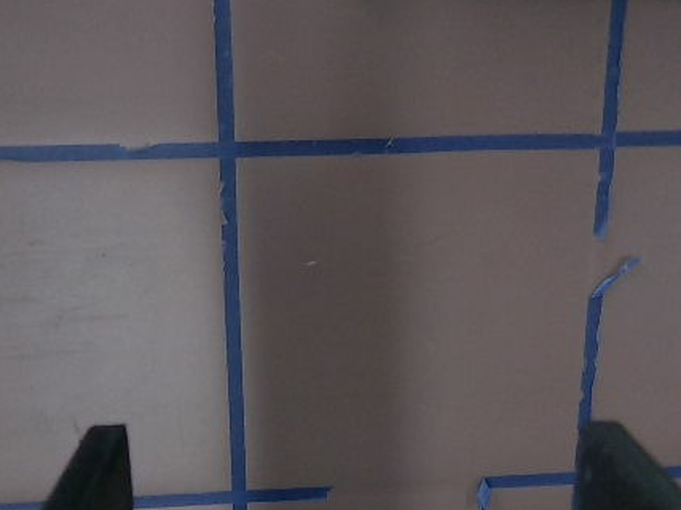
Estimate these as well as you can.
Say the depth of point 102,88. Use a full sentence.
The camera is separated from point 102,88 by 43.0 centimeters.
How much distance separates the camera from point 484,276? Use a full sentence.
The z-distance from the camera to point 484,276 is 48.9 centimeters.
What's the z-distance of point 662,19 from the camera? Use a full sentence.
Looking through the camera, point 662,19 is about 46.6 centimeters away.
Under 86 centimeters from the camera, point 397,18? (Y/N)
Y
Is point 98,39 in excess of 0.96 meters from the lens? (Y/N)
N
